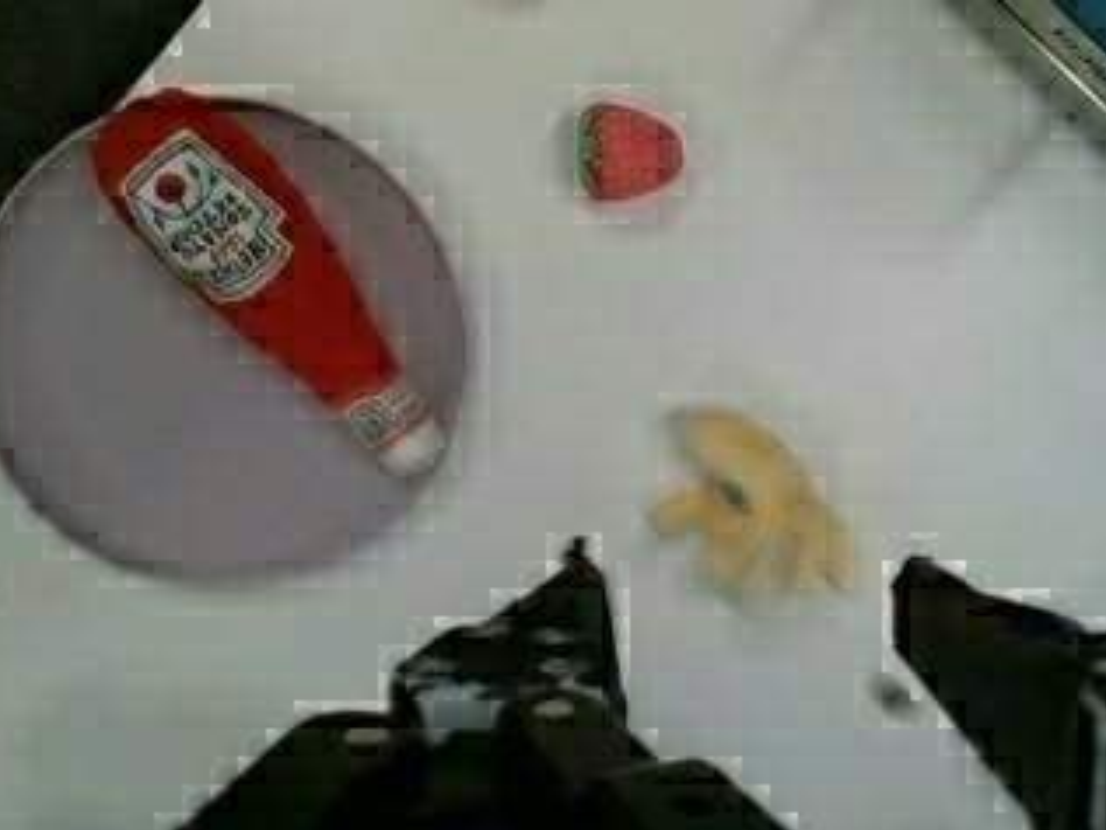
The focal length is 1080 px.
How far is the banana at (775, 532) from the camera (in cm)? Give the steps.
Physical span ≈ 10.5 cm
Opposite edges: (696, 465), (843, 590)
Span in the image = sqrt((843 - 696)^2 + (590 - 465)^2) = 193 px
Depth = focal length * physical span / span in the image = 1080 * 10.5 / 193 = 58.8 cm
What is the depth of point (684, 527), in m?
0.577
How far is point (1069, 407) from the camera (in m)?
0.581
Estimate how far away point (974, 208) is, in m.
0.580
